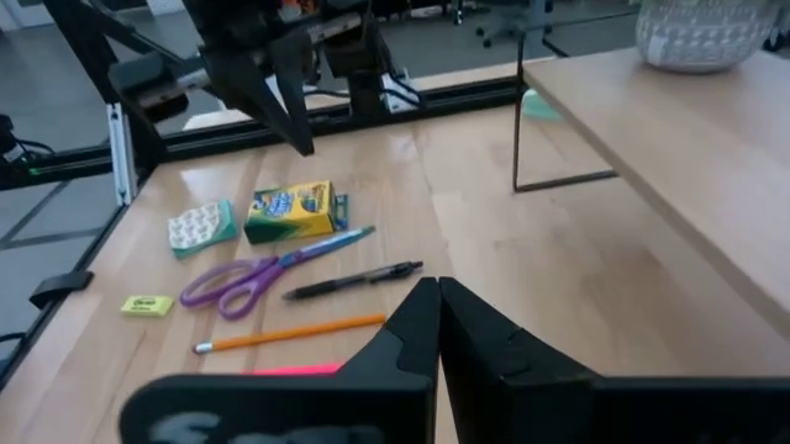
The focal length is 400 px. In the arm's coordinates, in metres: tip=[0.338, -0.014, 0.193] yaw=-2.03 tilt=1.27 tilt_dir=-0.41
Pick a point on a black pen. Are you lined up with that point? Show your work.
Black pen: pixel (354, 283)
Spot straight below the gripper: below the picture
Gap right in the picture ≈ -0.082 m
Gap up in the picture ≈ 0.198 m
Picture right, in the arm's axes = (cos(yaw), sin(yaw)) = (cos(-2.03), sin(-2.03)) = (-0.443, -0.896)
Picture up, in the arm's axes = (-sin(yaw), cos(yaw)) = (0.896, -0.443)
Move = gap right × picture right + gap up × picture up = -0.082 × (-0.443, -0.896) + 0.198 × (0.896, -0.443) = (0.214, -0.014) m
Target = tip + move = (0.338, -0.014) + (0.214, -0.014) = (0.552, -0.028) m
Distance to move = √(0.214² + (-0.014)²) = 0.214 m
Lined up (within 0.02 m)? 0.214 ≥ 0.02, so no
